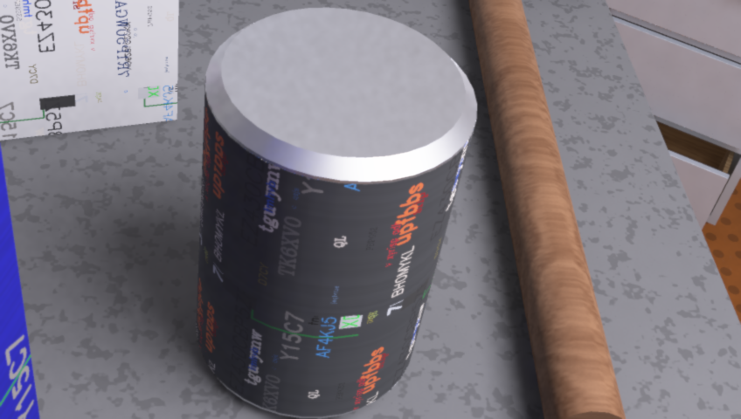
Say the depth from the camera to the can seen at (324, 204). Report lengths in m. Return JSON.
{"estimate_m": 0.25}

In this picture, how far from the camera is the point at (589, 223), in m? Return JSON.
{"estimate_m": 0.41}

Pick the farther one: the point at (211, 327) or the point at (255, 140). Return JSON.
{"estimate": "point at (211, 327)"}

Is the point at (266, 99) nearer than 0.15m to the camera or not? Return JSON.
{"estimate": false}

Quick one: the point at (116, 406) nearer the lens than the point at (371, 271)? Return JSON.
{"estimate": false}

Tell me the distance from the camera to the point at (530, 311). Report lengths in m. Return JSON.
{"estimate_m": 0.35}

